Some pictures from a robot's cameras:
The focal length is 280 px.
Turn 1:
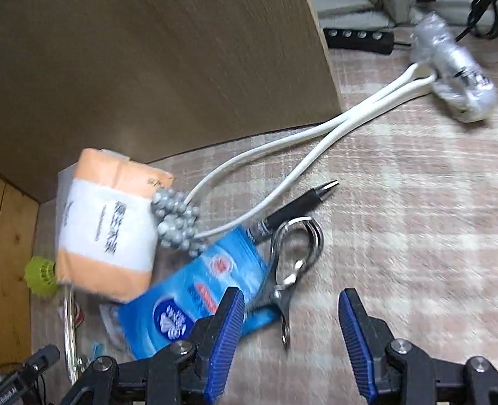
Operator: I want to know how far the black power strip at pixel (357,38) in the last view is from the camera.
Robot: approximately 7.6 inches
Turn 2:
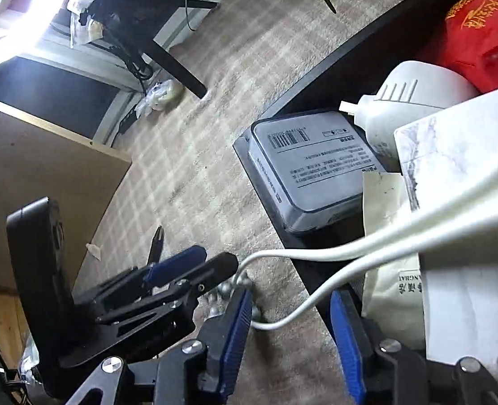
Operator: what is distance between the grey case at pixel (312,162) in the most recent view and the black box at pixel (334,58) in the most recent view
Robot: approximately 2.7 inches
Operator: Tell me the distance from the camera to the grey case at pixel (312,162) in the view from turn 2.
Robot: approximately 5.7 inches
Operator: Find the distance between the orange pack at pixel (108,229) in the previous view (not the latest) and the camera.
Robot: approximately 7.7 inches
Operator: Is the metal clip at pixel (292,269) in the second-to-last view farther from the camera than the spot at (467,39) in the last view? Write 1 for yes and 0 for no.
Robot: 1
